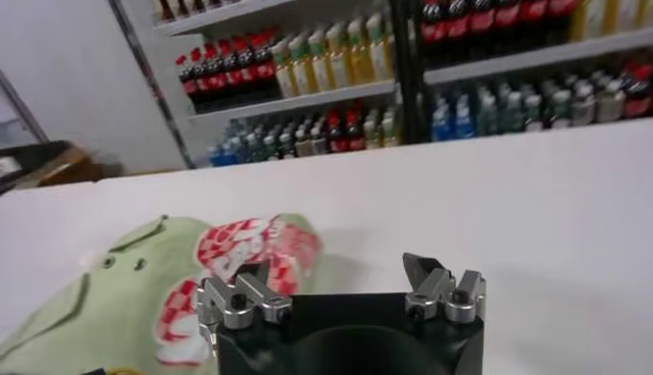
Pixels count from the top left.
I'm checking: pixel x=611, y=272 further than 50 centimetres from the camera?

no

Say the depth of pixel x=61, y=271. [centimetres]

45.4 centimetres

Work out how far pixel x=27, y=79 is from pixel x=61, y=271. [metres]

2.681 metres

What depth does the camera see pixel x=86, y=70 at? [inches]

85.1 inches

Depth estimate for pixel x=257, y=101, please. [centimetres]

134.6 centimetres

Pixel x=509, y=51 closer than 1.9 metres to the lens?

yes

